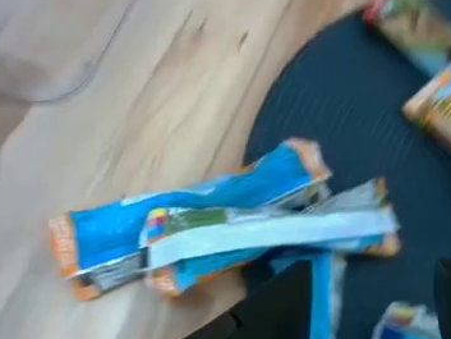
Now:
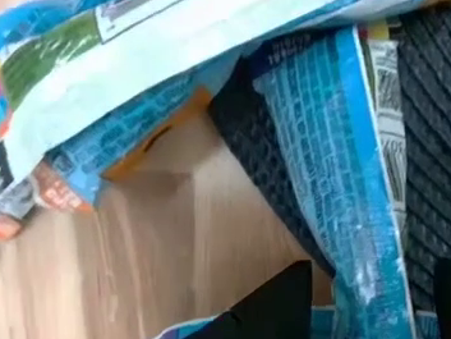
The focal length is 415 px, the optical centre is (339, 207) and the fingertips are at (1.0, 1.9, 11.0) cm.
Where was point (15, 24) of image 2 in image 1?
[176, 199]
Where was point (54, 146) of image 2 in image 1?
[185, 257]
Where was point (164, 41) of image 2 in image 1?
[255, 232]
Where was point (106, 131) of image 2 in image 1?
[211, 259]
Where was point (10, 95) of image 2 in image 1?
[169, 228]
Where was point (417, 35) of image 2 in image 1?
[352, 266]
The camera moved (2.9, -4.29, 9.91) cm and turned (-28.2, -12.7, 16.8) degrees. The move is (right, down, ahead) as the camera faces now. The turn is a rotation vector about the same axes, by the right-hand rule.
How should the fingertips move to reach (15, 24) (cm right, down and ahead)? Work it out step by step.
Match in image 1: (176, 199)
Lens distortion: small
Without the rotation = (176, 199) rotated by (28.2, 12.7, -16.8) degrees = (237, 24)
Disparity in x = 237 − 15 = 222 px
Pixels from centre = 237 − 339 = -102 px
Depth = (focal length × move right − pixels from centre × move ahead) / disparity = (415 × 2.9 − (-102) × 9.91) / 222 = (1203.5 − (-1010.82)) / 222 = 2214.32 / 222 = 10.0 cm
Right of the camera = (x − centre x) × depth / focal length = (15 − 339) × 10.0 / 415 = -7.8 cm
Down from the camera = (y − centre y) × depth / focal length = (24 − 207) × 10.0 / 415 = -4.4 cm
From the fingertips = (right, down, depth) − fingertips = (-7.8, -4.4, 10.0) − (1.0, 1.9, 11.0) = (-8.8, -6.3, -1.0) cm
Would closing now pinch that exact spot? no
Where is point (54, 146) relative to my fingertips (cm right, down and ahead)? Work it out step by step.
Match in image 1: (185, 257)
Lens distortion: small
Without the rotation = (185, 257) rotated by (28.2, 12.7, -16.8) degrees = (270, 80)
Disparity in x = 270 − 54 = 216 px
Pixels from centre = 270 − 339 = -69 px
Depth = (focal length × move right − pixels from centre × move ahead) / disparity = (415 × 2.9 − (-69) × 9.91) / 216 = (1203.5 − (-683.79)) / 216 = 1887.29 / 216 = 8.7 cm
Right of the camera = (x − centre x) × depth / focal length = (54 − 339) × 8.7 / 415 = -6.0 cm
Down from the camera = (y − centre y) × depth / focal length = (146 − 207) × 8.7 / 415 = -1.3 cm
From the fingertips = (right, down, depth) − fingertips = (-6.0, -1.3, 8.7) − (1.0, 1.9, 11.0) = (-7.0, -3.2, -2.3) cm
Would closing now pinch that exact spot? no
